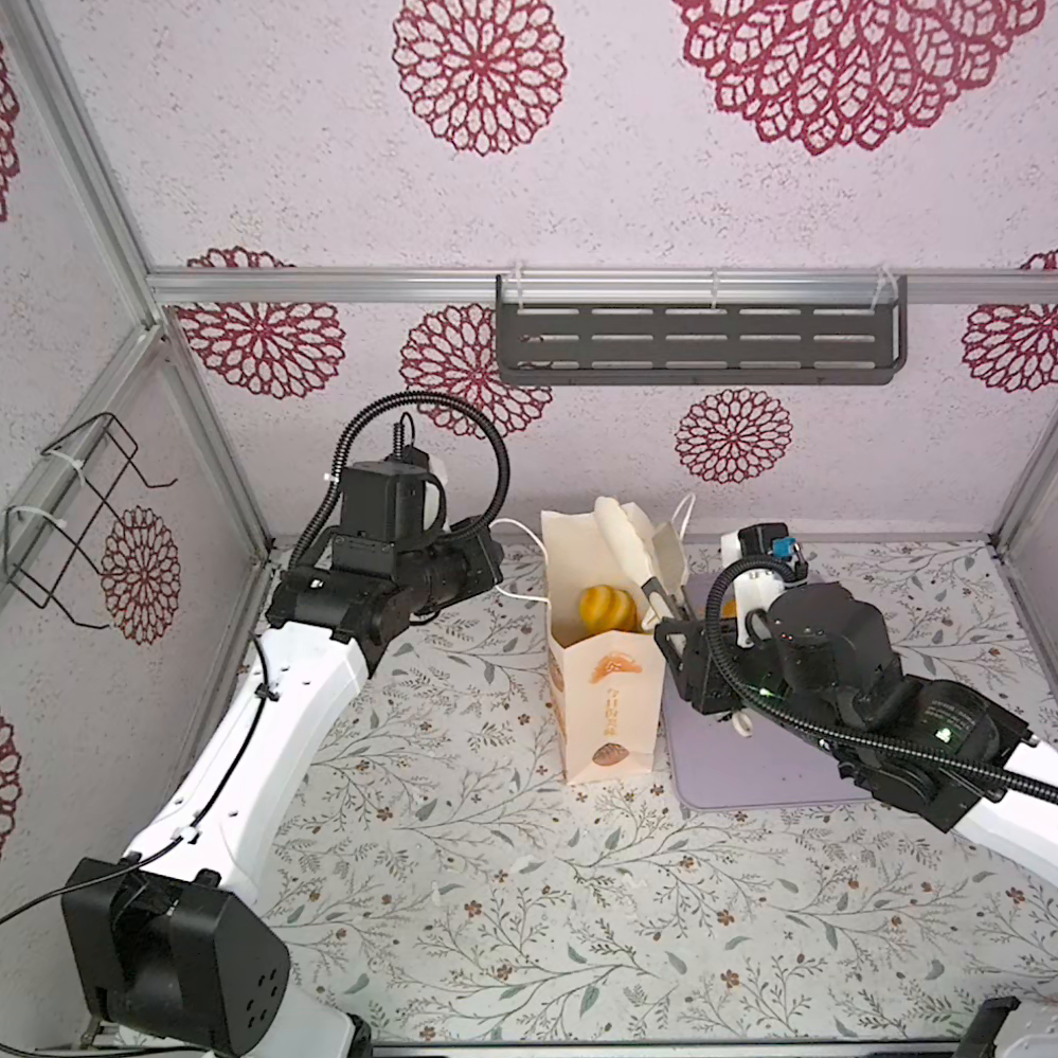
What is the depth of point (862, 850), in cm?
92.2
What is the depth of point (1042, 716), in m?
1.037
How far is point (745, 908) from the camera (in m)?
0.879
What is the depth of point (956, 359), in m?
1.049
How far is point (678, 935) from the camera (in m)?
0.858
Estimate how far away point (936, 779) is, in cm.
46.9
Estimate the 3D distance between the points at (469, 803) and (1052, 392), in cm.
95.7
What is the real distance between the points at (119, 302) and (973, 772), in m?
1.020
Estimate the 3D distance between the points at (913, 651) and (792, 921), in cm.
43.7
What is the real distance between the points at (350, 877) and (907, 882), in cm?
63.4
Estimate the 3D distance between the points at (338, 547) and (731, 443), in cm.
71.6
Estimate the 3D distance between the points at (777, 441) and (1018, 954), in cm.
72.2
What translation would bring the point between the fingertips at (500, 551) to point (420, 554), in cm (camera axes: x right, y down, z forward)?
-4.8, 1.4, -14.4
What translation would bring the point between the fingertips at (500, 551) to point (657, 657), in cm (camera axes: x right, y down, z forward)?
16.0, 10.8, -0.1
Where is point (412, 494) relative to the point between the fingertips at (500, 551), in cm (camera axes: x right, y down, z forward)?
-4.3, -2.8, -19.7
